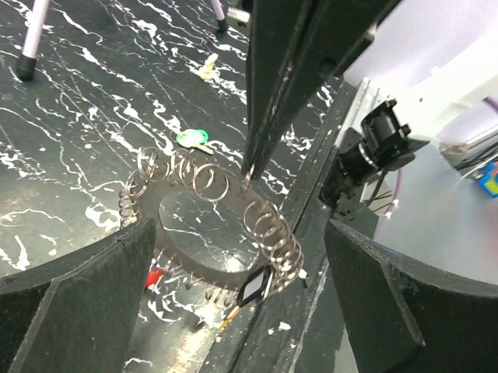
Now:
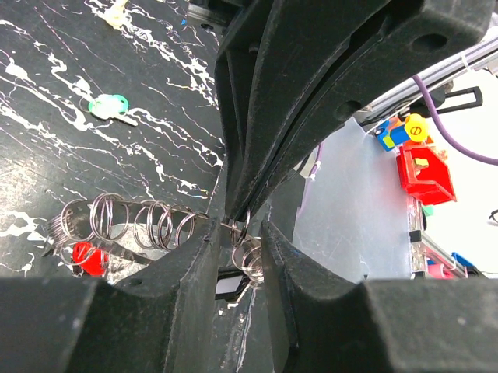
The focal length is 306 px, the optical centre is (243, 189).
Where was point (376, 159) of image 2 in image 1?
[477, 206]
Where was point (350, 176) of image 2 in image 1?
[439, 220]
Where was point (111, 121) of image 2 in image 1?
[192, 149]
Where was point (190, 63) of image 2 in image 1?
hidden
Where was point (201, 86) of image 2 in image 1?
hidden
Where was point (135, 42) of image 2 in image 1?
[220, 90]
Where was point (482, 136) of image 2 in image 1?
out of view
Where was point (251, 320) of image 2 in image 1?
[303, 348]
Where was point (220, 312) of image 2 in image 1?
[270, 332]
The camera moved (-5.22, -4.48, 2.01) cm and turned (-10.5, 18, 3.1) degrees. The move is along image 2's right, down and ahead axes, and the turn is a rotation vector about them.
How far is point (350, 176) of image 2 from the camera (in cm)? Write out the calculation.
In image 1: (439, 220)
Lens distortion: small
Without the rotation = (439, 220) rotated by (10.5, -18, -3.1) degrees = (323, 156)
Parallax in x = 323 - 350 = -27 px
Pixels from centre = 323 - 243 = 80 px
Depth = (focal length * move right - pixels from centre * move ahead) / parallax = (306 * (-5.22) - 80 * 2.01) / (-27) = (-1597.32 - 160.8) / (-27) = -1758.12 / (-27) = 65.1 cm
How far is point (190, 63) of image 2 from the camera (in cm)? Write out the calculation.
In image 1: hidden, so can't triangulate
Estimated depth ≈ 47.0 cm
